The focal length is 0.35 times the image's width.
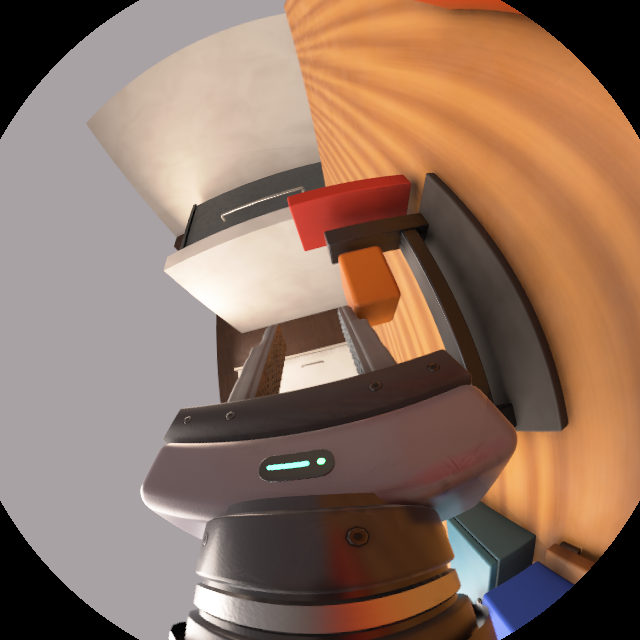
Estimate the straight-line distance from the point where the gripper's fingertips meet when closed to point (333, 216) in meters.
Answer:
0.118

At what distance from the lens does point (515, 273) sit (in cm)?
10.2

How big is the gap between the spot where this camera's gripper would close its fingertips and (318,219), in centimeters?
11.3

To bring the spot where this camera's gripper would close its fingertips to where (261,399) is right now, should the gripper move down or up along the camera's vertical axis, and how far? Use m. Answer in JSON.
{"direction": "down", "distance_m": 0.021}

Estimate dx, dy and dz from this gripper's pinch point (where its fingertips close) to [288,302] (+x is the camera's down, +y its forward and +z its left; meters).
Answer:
(-0.211, 2.373, 0.360)

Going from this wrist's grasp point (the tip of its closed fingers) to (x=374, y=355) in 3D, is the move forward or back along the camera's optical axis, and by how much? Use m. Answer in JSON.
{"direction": "back", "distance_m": 0.085}

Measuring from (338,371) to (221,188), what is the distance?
246.2 cm

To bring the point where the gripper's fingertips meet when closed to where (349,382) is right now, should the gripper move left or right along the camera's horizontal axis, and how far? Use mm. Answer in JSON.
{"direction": "right", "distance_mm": 17}

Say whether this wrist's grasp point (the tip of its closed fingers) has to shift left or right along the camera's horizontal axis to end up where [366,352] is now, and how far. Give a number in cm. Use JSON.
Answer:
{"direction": "right", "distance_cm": 3.0}

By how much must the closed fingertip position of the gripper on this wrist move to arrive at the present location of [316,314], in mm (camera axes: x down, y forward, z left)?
(-80, 2765, 39)

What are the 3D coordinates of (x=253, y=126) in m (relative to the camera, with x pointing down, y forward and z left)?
(-1.823, 1.457, 0.627)

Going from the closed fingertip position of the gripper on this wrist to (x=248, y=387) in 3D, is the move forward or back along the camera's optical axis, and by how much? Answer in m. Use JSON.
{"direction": "back", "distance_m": 0.084}

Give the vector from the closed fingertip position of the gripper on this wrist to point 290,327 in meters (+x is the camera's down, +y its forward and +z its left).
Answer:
(0.093, 2.753, 0.387)

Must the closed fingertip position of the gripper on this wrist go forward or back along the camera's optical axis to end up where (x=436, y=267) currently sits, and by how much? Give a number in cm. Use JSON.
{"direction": "back", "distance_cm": 2.0}

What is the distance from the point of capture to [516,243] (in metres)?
0.093

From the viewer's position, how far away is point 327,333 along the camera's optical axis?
9.252ft

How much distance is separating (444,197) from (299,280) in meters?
2.120

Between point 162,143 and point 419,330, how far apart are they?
258.5 centimetres

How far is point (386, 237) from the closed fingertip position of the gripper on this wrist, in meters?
0.109

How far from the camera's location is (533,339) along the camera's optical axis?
0.087 m
